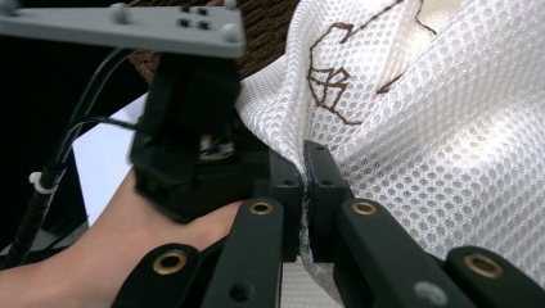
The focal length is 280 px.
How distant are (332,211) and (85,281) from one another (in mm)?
123

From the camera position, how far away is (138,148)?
0.125 meters

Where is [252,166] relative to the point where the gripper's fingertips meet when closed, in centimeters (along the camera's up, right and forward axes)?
(0.1, -1.8, 1.6)

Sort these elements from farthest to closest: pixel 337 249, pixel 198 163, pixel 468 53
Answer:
pixel 198 163 → pixel 468 53 → pixel 337 249

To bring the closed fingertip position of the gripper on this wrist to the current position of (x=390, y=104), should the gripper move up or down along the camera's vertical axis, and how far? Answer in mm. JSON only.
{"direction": "up", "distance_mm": 25}

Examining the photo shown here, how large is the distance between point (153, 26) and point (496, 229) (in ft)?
0.462

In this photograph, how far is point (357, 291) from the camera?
0.065 meters

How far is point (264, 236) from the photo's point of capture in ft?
0.198

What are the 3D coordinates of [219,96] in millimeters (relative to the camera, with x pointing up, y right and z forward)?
(23, -21, 111)

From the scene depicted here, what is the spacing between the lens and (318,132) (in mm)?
131

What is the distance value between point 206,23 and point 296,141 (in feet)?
0.182

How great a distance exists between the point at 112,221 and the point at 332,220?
113mm

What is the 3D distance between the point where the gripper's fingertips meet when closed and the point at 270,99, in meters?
0.031

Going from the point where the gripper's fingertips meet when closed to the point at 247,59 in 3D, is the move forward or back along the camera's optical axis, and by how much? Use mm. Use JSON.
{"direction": "forward", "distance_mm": 143}

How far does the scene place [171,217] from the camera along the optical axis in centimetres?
12.5

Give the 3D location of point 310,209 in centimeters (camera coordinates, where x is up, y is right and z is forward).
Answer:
(-1.6, 1.1, 8.2)

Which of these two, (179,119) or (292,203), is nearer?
(292,203)

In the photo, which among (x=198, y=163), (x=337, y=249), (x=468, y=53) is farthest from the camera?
(x=198, y=163)

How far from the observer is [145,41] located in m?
0.086

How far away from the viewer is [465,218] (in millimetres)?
101

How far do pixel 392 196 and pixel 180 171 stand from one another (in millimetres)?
87

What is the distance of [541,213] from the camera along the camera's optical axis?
0.336ft

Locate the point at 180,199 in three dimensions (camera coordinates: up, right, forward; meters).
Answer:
(-0.019, -0.039, 0.118)

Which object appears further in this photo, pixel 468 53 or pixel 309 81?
pixel 309 81

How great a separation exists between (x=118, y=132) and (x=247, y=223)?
0.404m

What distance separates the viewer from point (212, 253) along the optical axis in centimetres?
6.2

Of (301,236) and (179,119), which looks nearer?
(301,236)
